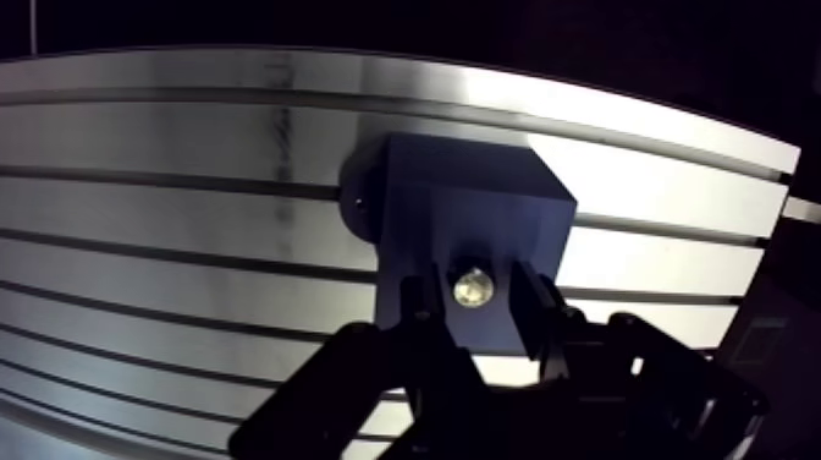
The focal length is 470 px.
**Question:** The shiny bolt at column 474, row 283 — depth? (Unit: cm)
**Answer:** The shiny bolt at column 474, row 283 sits about 17.8 cm away.

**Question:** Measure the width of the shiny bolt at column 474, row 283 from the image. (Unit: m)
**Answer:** That'd be about 0.015 m.

